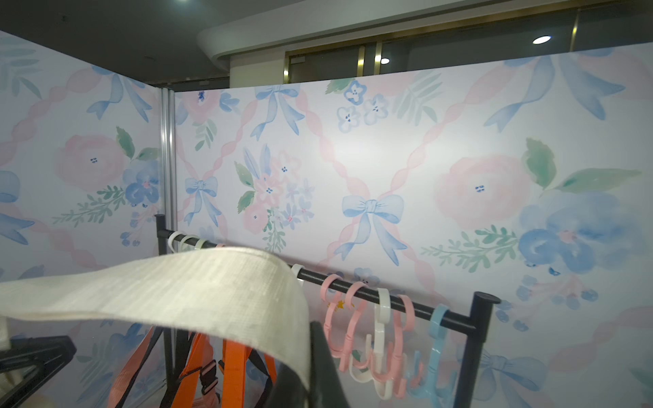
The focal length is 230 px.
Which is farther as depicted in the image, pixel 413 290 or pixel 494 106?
pixel 413 290

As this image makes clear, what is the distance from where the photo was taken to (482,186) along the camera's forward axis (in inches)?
17.82

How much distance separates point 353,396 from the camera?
599mm

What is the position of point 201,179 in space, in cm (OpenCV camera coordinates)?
(-36.2, -7.6, 75.0)

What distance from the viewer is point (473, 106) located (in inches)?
17.65

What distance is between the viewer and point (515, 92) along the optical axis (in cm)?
42.0

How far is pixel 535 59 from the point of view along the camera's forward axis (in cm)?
40.5

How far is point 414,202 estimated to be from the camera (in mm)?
509

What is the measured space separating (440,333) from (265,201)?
1.685ft

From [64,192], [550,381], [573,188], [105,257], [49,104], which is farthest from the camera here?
[105,257]

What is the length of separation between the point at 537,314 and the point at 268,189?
64.4cm

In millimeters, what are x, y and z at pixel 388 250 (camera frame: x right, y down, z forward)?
(181, 102, 541)

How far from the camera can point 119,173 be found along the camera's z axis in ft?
2.157

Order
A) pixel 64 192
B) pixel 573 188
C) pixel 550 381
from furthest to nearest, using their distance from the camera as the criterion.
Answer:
pixel 64 192, pixel 550 381, pixel 573 188

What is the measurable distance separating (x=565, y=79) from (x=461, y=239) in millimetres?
305

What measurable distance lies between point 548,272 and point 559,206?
115mm

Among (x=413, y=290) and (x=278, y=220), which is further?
(x=278, y=220)

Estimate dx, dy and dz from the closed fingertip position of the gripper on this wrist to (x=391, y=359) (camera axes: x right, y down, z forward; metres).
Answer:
(0.107, 0.145, 0.212)

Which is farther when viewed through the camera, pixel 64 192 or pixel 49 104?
pixel 64 192

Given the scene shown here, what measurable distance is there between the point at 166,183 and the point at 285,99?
491 mm

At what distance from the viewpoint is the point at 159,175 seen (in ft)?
2.516

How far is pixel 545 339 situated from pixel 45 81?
1137 millimetres

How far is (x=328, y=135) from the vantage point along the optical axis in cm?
57.9

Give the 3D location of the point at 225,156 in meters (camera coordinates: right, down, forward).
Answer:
(-0.267, -0.138, 0.707)

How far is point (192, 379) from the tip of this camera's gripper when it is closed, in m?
0.467

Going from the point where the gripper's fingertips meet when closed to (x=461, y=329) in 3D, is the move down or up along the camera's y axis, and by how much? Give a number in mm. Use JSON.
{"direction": "down", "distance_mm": 88}

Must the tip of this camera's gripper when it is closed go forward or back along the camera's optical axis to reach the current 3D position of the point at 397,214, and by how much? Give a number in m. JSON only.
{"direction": "forward", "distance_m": 0.431}
